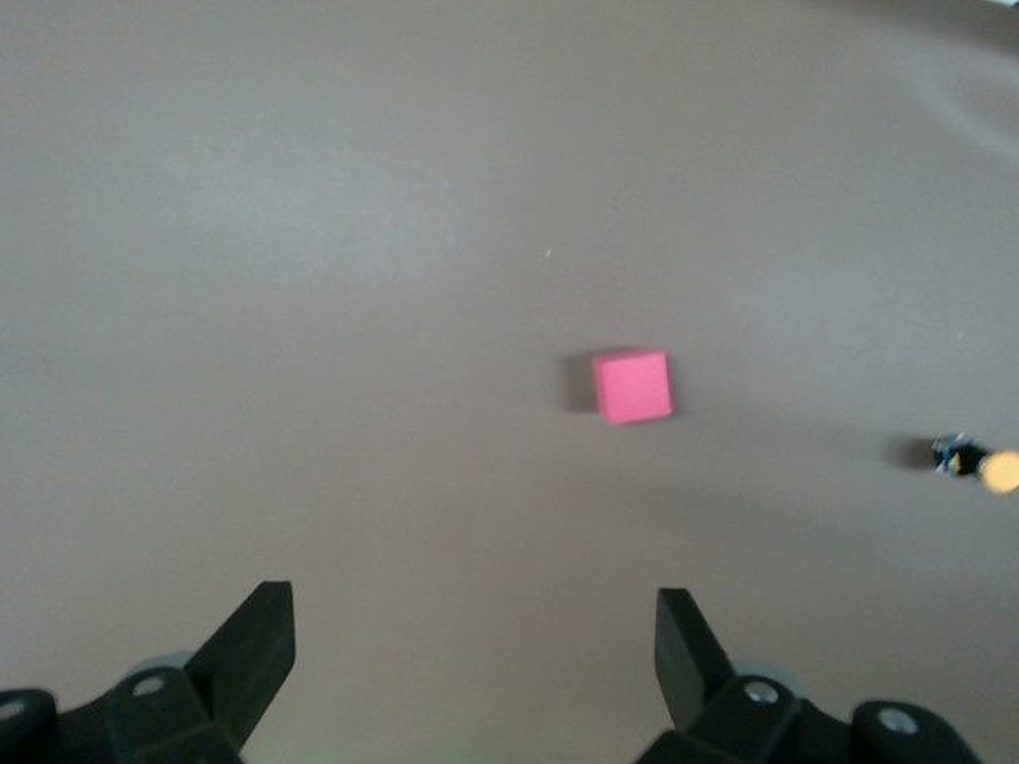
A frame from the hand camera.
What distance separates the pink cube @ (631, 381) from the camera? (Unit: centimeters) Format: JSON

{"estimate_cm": 57.8}

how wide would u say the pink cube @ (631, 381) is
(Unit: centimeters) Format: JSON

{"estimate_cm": 6.5}

